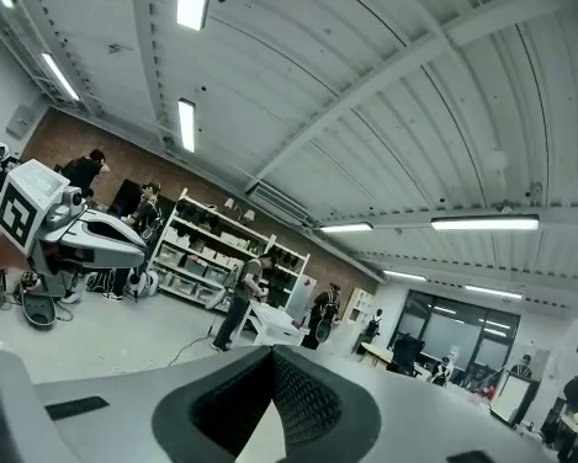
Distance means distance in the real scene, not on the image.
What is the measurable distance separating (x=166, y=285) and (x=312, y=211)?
3.651m

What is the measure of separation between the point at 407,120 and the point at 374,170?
909 millimetres

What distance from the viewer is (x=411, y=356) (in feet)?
9.532

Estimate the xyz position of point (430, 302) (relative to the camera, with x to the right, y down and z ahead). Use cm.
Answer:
(422.6, 194.3, 459.5)

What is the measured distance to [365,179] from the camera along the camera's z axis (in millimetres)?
2663

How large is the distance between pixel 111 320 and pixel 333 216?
14.558 ft

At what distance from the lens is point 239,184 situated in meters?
4.568

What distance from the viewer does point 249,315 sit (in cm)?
256.9

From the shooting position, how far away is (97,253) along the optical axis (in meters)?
0.137

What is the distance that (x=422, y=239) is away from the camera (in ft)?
10.992

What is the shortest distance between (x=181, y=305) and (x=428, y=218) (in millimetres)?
4502

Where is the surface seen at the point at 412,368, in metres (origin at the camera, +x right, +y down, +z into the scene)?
(2.455, 2.535, 2.696)

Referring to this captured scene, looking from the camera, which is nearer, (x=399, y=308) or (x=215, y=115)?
(x=215, y=115)

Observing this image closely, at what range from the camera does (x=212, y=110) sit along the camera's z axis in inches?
95.38

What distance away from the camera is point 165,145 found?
141.95 inches

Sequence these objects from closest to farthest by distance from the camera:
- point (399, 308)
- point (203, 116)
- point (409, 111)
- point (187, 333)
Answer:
1. point (409, 111)
2. point (187, 333)
3. point (203, 116)
4. point (399, 308)

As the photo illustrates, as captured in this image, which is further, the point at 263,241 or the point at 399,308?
the point at 399,308

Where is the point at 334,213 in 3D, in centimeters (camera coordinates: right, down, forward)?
(102.5, -41.0, 420.0)

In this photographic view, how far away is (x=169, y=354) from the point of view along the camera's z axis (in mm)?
1589

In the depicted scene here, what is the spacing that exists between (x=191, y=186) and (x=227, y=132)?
1.864 meters

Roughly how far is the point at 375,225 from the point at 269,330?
2.589 meters

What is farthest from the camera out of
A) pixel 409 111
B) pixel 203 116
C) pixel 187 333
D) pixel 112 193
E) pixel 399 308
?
pixel 399 308
